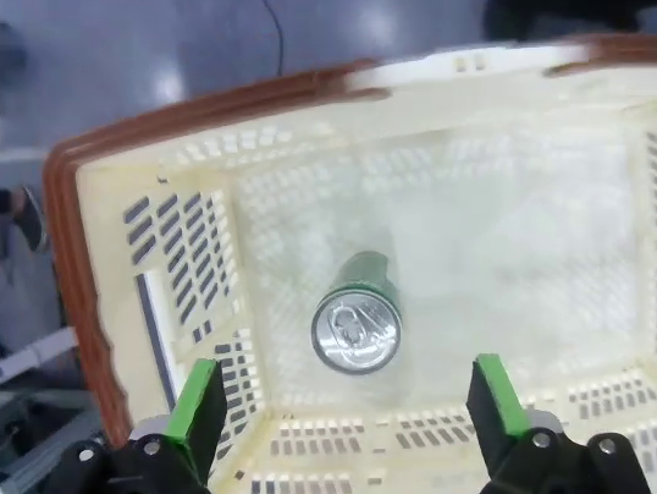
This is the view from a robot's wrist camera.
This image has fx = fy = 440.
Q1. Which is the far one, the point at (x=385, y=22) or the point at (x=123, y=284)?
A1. The point at (x=385, y=22) is farther.

